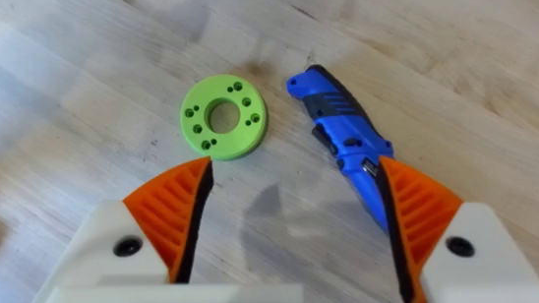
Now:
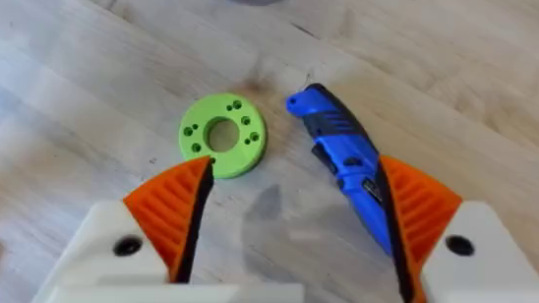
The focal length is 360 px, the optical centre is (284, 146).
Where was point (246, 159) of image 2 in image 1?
[247, 141]
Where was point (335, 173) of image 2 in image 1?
[336, 154]
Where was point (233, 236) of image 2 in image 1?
[234, 216]
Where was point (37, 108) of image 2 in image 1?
[38, 90]
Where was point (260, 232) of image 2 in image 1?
[260, 213]
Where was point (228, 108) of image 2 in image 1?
[229, 90]
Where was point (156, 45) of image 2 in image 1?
[157, 27]
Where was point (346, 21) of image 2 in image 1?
[347, 3]
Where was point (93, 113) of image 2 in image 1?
[94, 95]
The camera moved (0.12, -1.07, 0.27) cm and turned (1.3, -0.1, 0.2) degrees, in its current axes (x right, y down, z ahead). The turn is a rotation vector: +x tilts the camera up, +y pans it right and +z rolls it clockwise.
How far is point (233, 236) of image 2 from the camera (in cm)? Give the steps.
Same point in image 1: (234, 216)
Lens distortion: small
Corrected for the turn = (234, 216) rotated by (-1.3, 0.1, -0.2) degrees = (235, 225)
Disparity in y = 225 - 236 = -11 px
Pixels from centre = 225 - 146 = 79 px
Depth = (focal length * move down - pixels from centre * move ahead) / disparity = (360 * (-1.07) - 79 * 0.27) / (-11) = (-385.2 - 21.33) / (-11) = -406.53 / (-11) = 37.0 cm
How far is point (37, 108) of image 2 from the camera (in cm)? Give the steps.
Same point in image 1: (38, 90)
Lens distortion: small
Corrected for the turn = (38, 90) rotated by (-1.3, 0.1, -0.2) degrees = (40, 99)
Disparity in y = 99 - 108 = -9 px, too small to triangulate
Depth: about 40.1 cm
